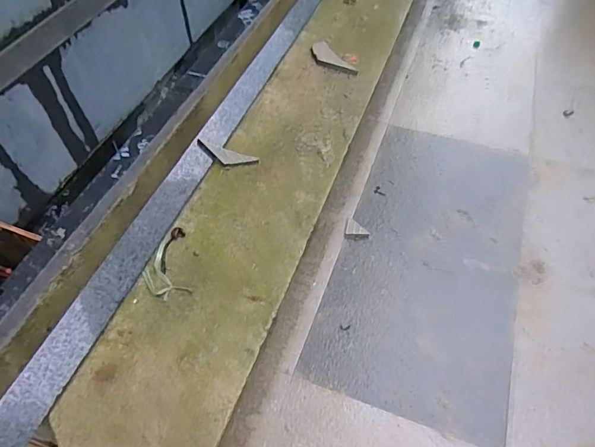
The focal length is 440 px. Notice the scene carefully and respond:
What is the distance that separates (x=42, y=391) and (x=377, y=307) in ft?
3.035

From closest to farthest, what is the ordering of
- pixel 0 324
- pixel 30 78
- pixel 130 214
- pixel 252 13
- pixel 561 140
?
pixel 0 324 < pixel 130 214 < pixel 30 78 < pixel 252 13 < pixel 561 140

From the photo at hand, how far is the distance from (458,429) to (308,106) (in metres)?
1.051

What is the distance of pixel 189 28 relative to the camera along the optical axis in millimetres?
1924

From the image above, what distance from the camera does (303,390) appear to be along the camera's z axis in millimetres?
1256

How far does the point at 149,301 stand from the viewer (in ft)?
3.440

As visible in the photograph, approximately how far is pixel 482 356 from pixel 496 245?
0.410 m

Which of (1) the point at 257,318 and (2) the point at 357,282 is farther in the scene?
(2) the point at 357,282

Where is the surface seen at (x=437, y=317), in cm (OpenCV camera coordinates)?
(44.2, 29.6, 139.5)

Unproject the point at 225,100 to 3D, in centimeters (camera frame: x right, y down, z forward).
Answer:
(-22.4, -38.5, 138.6)

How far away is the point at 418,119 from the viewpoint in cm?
192.9

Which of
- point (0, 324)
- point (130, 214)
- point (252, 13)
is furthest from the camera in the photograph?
point (252, 13)

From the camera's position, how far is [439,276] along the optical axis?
1.464 meters

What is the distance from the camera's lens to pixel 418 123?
1.913m

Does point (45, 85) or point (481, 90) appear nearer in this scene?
point (45, 85)

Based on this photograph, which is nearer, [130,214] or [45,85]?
[130,214]

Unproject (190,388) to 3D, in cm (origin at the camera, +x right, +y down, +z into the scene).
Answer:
(-22.4, 34.7, 93.3)

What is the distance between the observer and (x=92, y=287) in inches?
39.73

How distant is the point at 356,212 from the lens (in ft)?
5.307

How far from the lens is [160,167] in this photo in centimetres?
117.4

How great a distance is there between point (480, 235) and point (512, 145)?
46.7 cm

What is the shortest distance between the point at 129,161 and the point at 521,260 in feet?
4.181

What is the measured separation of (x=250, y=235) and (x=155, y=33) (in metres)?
1.038
